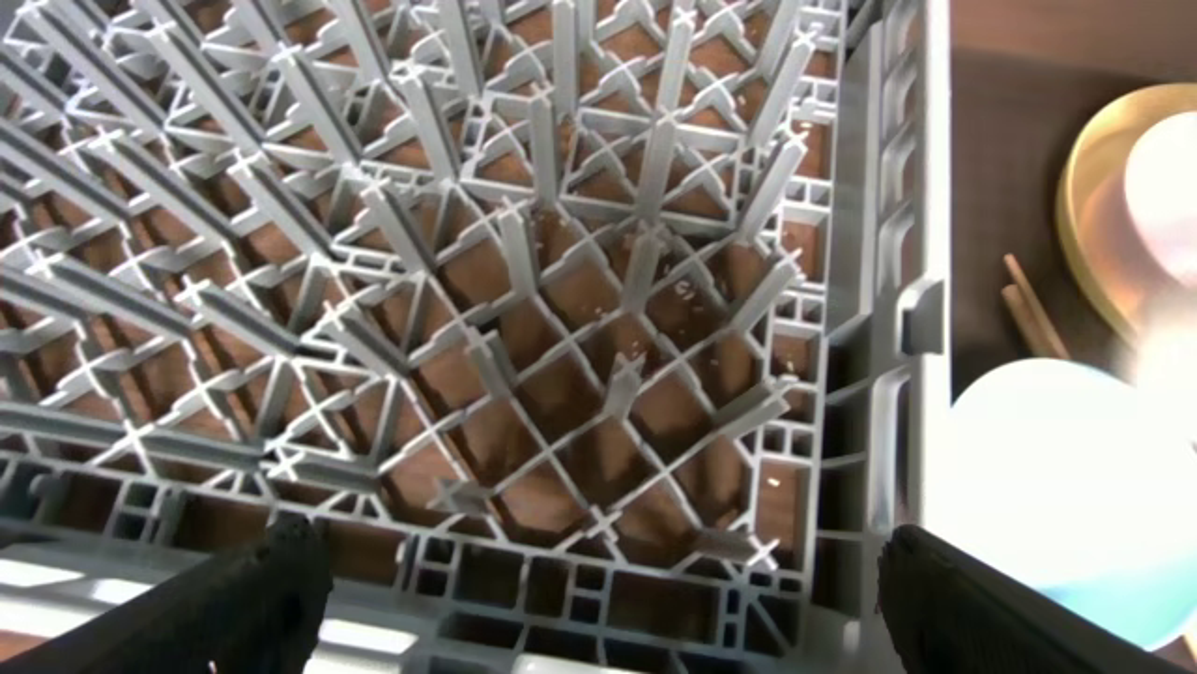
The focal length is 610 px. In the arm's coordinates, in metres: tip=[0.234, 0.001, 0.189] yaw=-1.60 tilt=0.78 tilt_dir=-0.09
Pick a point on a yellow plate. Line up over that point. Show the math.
Yellow plate: pixel (1115, 289)
Spot straight below the gripper: (575, 543)
Offset right in the picture ≈ 0.273 m
Offset up in the picture ≈ 0.125 m
Picture right, in the arm's axes = (cos(yaw), sin(yaw)) = (cos(-1.60), sin(-1.60)) = (-0.029, -1.000)
Picture up, in the arm's axes = (-sin(yaw), cos(yaw)) = (1.000, -0.029)
Move = offset right × picture right + offset up × picture up = 0.273 × (-0.029, -1.000) + 0.125 × (1.000, -0.029) = (0.117, -0.277) m
Target = tip + move = (0.234, 0.001) + (0.117, -0.277) = (0.351, -0.276) m
Length of the move = √(0.117² + (-0.277)²) = 0.301 m
Lined up before moving (within 0.02 m)? 0.301 ≥ 0.02, so no
